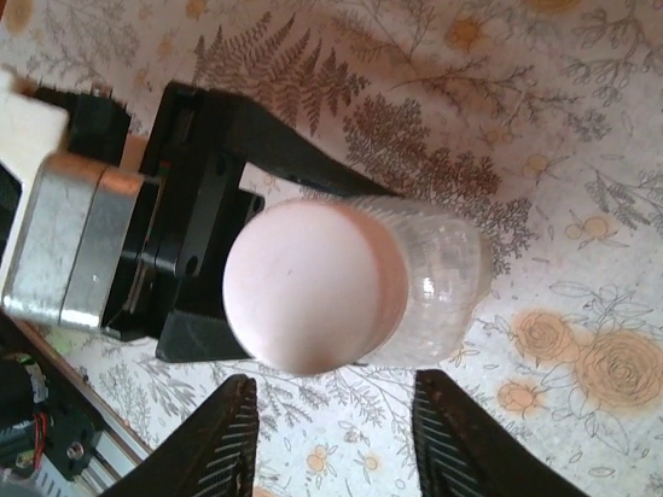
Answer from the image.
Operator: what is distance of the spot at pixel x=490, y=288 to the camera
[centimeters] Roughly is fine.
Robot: Approx. 28 centimeters.
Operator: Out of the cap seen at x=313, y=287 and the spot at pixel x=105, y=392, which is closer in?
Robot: The cap seen at x=313, y=287.
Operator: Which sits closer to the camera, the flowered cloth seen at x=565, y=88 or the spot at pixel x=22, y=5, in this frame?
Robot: The flowered cloth seen at x=565, y=88.
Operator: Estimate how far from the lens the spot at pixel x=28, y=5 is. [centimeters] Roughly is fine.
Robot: Approx. 47 centimeters.
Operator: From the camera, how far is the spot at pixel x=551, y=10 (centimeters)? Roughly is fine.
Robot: Approx. 26 centimeters.
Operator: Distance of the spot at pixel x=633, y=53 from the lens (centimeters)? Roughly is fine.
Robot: Approx. 25 centimeters.
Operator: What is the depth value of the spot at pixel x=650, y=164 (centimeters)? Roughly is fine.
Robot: Approx. 25 centimeters.
